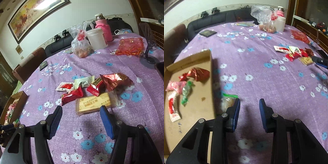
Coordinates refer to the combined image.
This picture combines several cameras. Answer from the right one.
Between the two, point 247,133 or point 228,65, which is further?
point 228,65

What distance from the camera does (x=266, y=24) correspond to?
1.072ft

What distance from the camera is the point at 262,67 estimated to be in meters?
0.209

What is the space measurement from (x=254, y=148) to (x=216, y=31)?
1.942ft

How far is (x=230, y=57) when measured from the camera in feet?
0.777

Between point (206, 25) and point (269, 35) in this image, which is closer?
point (269, 35)

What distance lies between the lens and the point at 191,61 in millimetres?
207

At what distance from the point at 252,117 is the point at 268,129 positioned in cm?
7.8

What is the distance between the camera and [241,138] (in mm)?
114

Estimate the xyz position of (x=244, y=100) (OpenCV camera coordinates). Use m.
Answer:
(-0.004, 0.039, 0.157)

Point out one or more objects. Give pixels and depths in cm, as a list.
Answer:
- cardboard tray [210,78]: 14.9 cm
- green strip [230,95]: 16.4 cm
- red foil pack [199,74]: 16.8 cm
- purple flowered cloth [263,78]: 18.8 cm

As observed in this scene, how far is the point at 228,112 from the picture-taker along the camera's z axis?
83 millimetres

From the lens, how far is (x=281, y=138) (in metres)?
0.044

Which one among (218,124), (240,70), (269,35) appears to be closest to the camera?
(218,124)

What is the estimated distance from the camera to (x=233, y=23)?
492 mm

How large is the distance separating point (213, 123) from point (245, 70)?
159 mm

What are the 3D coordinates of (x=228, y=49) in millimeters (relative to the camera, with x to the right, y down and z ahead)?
(-63, -116, 261)
